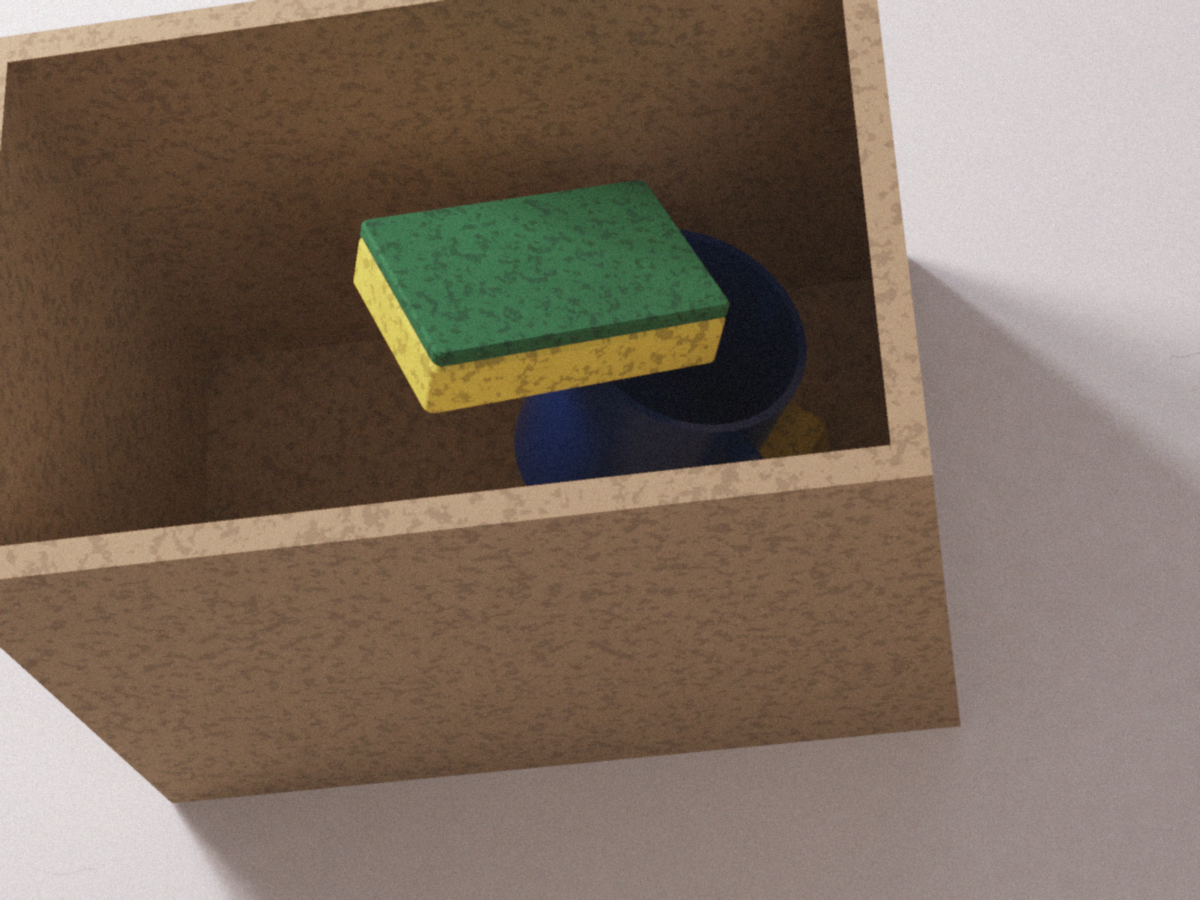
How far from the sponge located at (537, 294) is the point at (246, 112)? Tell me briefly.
Estimated: 15 cm.
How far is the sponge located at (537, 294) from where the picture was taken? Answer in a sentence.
I'd say 76 cm.
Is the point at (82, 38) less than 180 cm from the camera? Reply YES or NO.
YES
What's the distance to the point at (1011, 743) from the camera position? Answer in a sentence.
That's 88 cm.
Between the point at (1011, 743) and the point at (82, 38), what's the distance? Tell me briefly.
Looks like 41 cm.
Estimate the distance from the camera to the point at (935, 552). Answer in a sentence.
The point at (935, 552) sits about 74 cm away.
